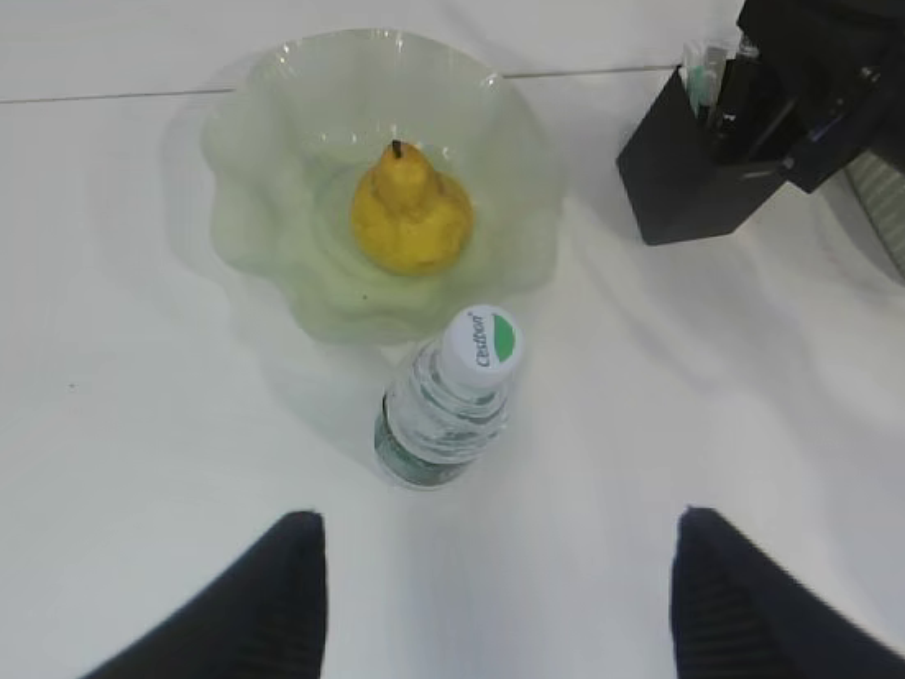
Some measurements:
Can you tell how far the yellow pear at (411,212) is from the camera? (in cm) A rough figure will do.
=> 47cm.
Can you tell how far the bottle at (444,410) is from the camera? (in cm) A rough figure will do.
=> 36cm.
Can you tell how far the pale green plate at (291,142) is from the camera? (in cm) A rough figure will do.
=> 52cm.
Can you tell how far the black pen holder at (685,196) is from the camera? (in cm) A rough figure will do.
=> 52cm.
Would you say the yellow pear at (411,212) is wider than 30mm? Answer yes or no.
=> Yes.
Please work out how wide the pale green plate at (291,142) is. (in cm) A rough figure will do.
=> 21cm.
